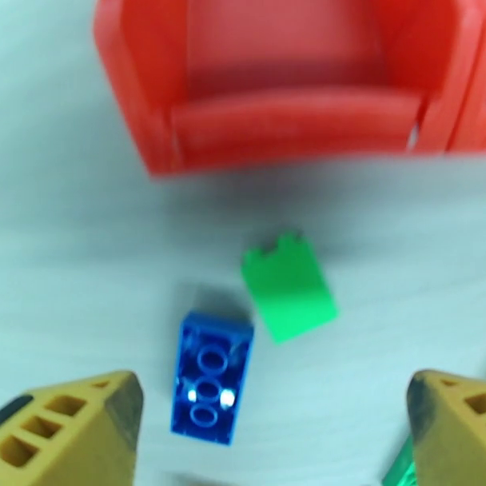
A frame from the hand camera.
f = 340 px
Which should a helper touch first if told to work through the objects from right to left in this photo, the blue brick located at 211,376 or the green brick located at 288,287?

The green brick

Tap the green brick located at 288,287 on its side farthest from the blue brick located at 211,376. Does it scoot right or left as the camera sees it?

Left

